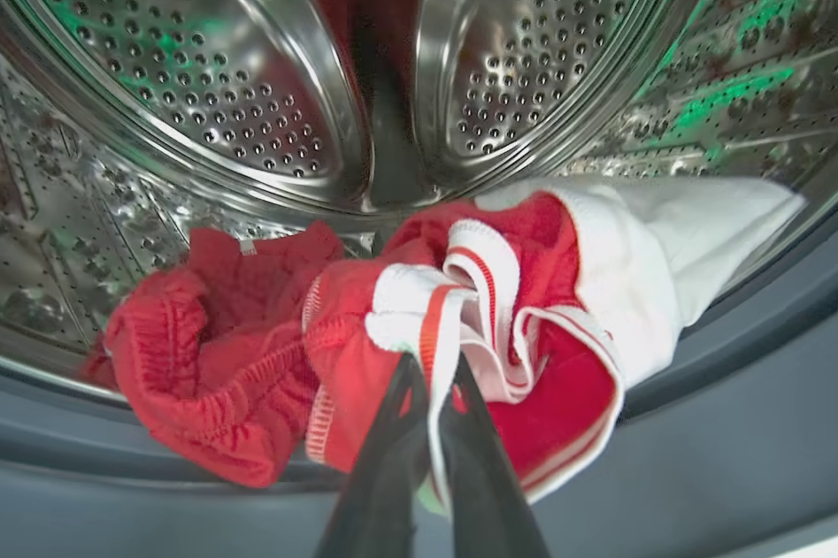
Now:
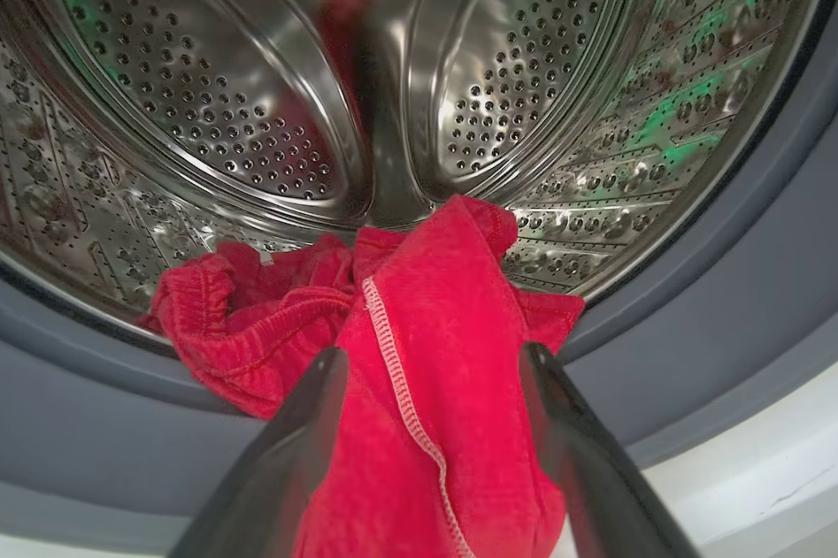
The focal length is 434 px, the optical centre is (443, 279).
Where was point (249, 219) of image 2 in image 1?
[230, 198]
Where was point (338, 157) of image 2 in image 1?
[332, 131]
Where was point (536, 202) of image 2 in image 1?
hidden
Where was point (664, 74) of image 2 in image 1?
[715, 60]
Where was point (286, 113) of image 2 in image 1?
[273, 79]
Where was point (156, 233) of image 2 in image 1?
[120, 217]
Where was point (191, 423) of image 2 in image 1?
[136, 509]
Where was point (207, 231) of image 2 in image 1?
[182, 212]
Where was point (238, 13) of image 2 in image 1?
out of view
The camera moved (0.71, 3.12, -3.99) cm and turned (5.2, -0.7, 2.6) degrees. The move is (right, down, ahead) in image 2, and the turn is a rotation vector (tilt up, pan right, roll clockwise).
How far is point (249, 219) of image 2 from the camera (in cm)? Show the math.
Match in image 1: (230, 198)
Lens distortion: small
With the camera's turn undone = (230, 198) rotated by (-5.2, 0.7, -2.6) degrees = (236, 248)
Disparity in y = 248 - 219 = 29 px
Pixels from centre = 248 - 279 = -31 px
Depth = (focal length * move down - pixels from centre * move ahead) / disparity = (434 * 3.12 - (-31) * (-3.99)) / 29 = (1354.08 - 123.69) / 29 = 1230.39 / 29 = 42.4 cm
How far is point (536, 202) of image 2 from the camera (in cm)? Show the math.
Match in image 1: hidden, so can't triangulate
Depth: about 41.7 cm
